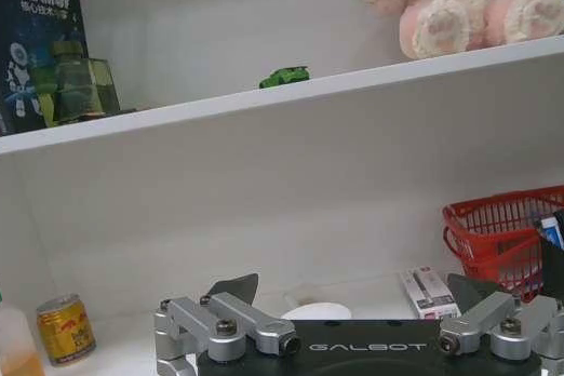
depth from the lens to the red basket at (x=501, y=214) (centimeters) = 71.6
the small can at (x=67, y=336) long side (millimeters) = 98
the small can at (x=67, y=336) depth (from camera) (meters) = 0.630
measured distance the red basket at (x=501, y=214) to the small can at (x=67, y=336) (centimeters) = 71.0
